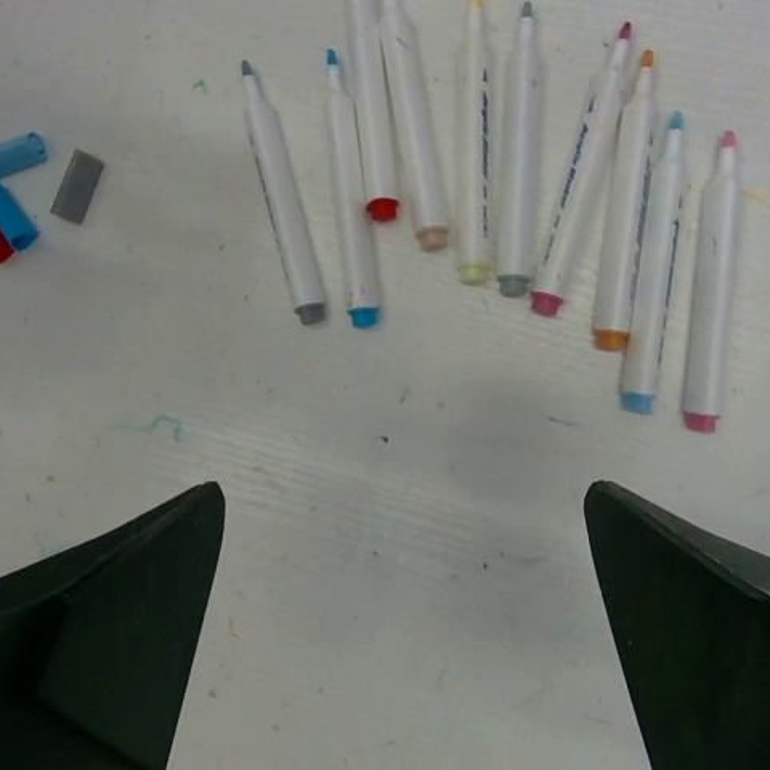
For this image, determine the depth of the blue pen cap at (20, 153).
A) 27.5 cm
B) 54.3 cm
Answer: A
How far is the thin white plastic pen at (284, 201) displaced sideways from the gripper fingers?
A) right: 5.0 cm
B) left: 5.0 cm
Answer: B
Should the hand be moved left or right to match up with the blue pen cap at (20, 153)?
A) right
B) left
Answer: B
Distance between end-effector fingertips and the small grey tube at (84, 169)?
A) 45.5 cm
B) 22.3 cm
C) 92.8 cm
D) 10.9 cm
Answer: B
how far ahead of the gripper tips is the thin white plastic pen at (284, 201) along its axis
A) 28.4 cm
B) 14.7 cm
Answer: B
